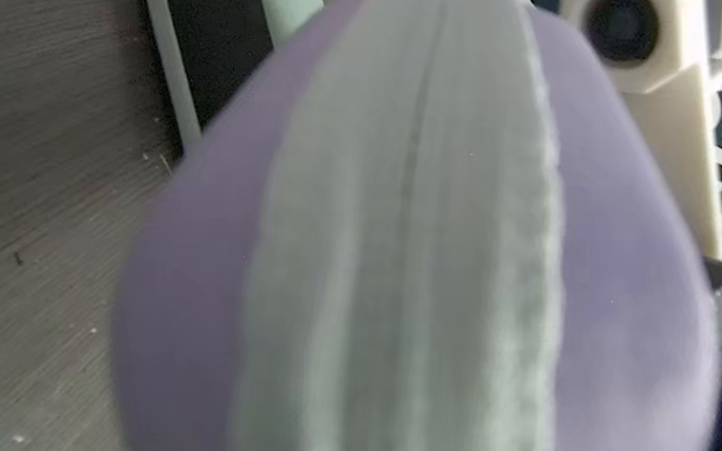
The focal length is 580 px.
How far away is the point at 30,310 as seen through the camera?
0.238 meters

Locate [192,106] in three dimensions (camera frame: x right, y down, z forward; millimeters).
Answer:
(-85, -58, 293)

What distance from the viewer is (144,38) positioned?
0.308 metres

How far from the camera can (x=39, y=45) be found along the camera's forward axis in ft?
0.824

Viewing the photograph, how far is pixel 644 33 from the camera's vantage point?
139 millimetres

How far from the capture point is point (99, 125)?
0.275 metres

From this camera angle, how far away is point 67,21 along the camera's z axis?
0.266 m

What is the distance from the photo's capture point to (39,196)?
24.4cm

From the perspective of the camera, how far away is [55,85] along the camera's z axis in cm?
25.6

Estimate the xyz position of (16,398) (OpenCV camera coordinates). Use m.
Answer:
(-0.125, 0.057, 0.230)

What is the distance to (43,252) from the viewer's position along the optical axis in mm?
244

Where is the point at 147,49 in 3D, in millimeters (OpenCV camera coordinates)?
(-114, -91, 308)
